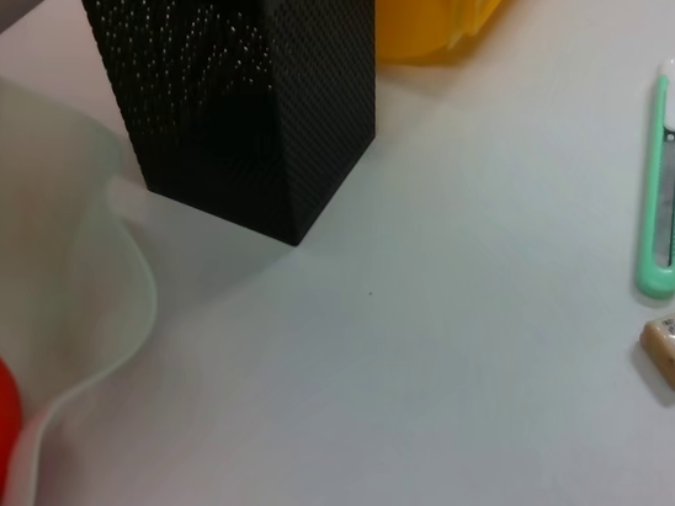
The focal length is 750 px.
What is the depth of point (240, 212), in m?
0.28
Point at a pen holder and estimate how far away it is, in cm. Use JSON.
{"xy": [238, 58], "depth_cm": 22.4}
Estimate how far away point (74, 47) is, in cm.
36.3
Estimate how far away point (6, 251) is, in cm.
27.1
